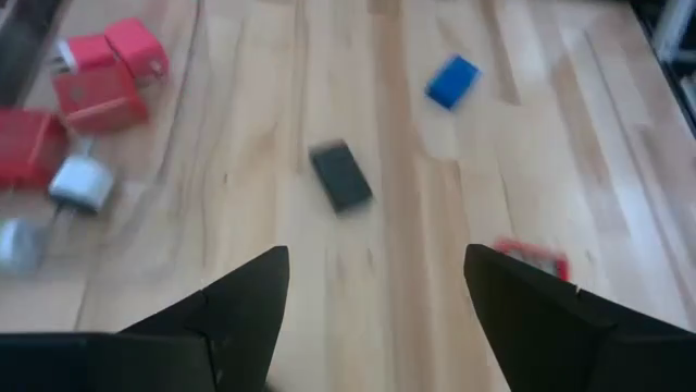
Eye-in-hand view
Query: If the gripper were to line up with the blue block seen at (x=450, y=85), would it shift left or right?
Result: Should be right.
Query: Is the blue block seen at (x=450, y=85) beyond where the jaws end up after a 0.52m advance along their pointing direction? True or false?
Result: False.
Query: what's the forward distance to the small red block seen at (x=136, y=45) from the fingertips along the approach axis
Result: The small red block seen at (x=136, y=45) is 0.222m ahead.
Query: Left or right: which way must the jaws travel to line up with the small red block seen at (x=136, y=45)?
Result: I'd say left.
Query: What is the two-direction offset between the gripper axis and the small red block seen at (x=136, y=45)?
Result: To line the gripper up with the small red block seen at (x=136, y=45) in its own frame, it should move 0.191m to the left and 0.077m up.
